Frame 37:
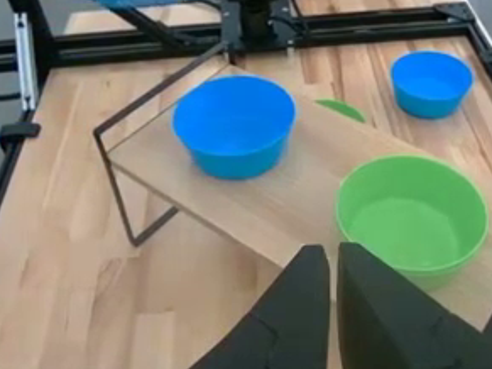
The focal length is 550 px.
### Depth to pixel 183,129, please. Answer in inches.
about 21.5 inches

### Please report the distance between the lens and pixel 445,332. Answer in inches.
about 2.7 inches

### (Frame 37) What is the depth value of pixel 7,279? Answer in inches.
about 26.1 inches

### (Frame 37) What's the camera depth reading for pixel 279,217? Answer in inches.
about 19.9 inches

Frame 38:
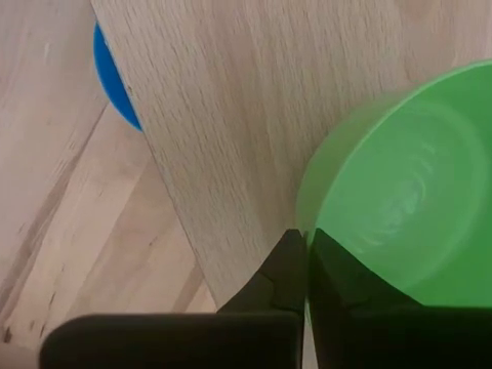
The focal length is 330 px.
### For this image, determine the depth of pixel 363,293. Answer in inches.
about 2.5 inches

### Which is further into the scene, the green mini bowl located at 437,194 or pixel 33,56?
pixel 33,56

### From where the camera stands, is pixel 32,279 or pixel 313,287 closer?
pixel 313,287

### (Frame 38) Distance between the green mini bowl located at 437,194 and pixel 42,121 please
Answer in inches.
about 10.6 inches

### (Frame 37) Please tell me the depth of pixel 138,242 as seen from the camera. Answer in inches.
about 26.8 inches

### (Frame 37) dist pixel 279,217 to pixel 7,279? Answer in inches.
about 14.1 inches

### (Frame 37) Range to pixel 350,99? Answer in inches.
about 32.9 inches

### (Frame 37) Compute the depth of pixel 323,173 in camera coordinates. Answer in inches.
about 21.2 inches

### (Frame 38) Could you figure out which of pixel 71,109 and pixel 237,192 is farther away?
pixel 71,109

